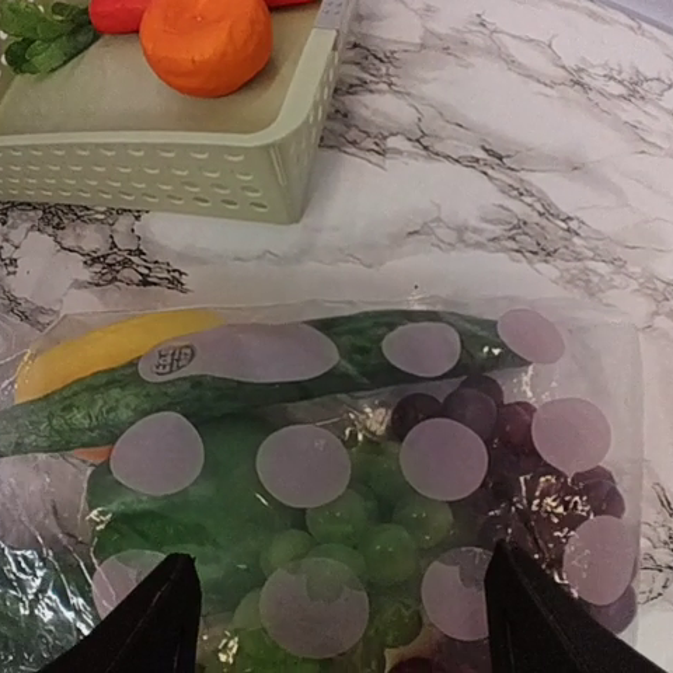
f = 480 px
Relative to the jaws and in their own frame, the cucumber at (89,412) is 8.1 centimeters left, 0.2 centimeters up and 5.4 centimeters forward.
